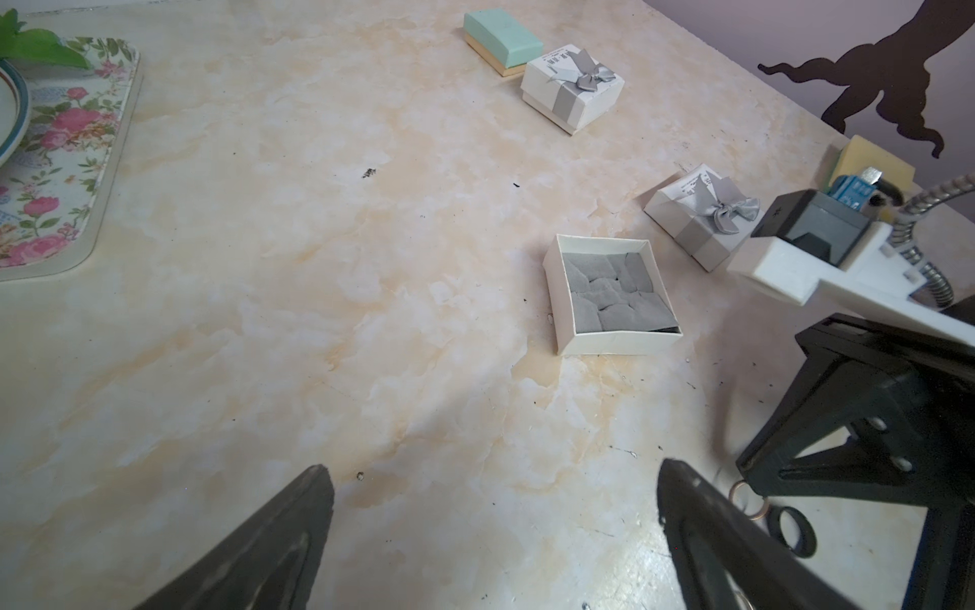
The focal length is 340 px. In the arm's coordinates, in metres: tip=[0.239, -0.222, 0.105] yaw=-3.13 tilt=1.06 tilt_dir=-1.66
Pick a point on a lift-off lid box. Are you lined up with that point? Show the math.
Lift-off lid box: at (617, 341)
Where the gripper would land if it went straight down: (461, 506)
Gap right in the image ~ 0.094 m
Gap up in the image ~ 0.085 m
Image right, in the arm's axes = (cos(yaw), sin(yaw)) = (cos(-3.13), sin(-3.13)) = (-1.000, -0.012)
Image up, in the arm's axes = (-sin(yaw), cos(yaw)) = (0.012, -1.000)
Move = gap right * image right + gap up * image up = 0.094 * (-1.000, -0.012) + 0.085 * (0.012, -1.000) = (-0.093, -0.086) m
Goal = tip + move = (0.239, -0.222) + (-0.093, -0.086) = (0.146, -0.308) m
Distance to move = sqrt((-0.093)**2 + (-0.086)**2) = 0.127 m
Lined up (within 0.02 m)? 0.127 >= 0.02, so no
